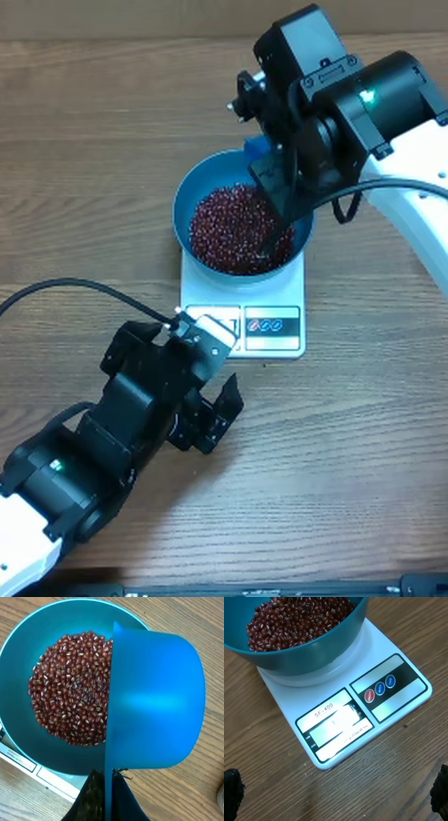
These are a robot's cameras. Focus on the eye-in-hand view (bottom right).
1. Up or down in my own frame, to aim at the bowl at (x=298, y=656)?
up
2. Which side of the fingers is the scale at (x=390, y=690) on, and how far over in centimetres? Round it.
5 centimeters right
3. if the hand moves 20 centimeters straight ahead, does it still fall short of the bowl at (x=298, y=656)
no
4. lateral offset of the bowl at (x=298, y=656) from the gripper fingers in centimetres? Round it.
3 centimeters left
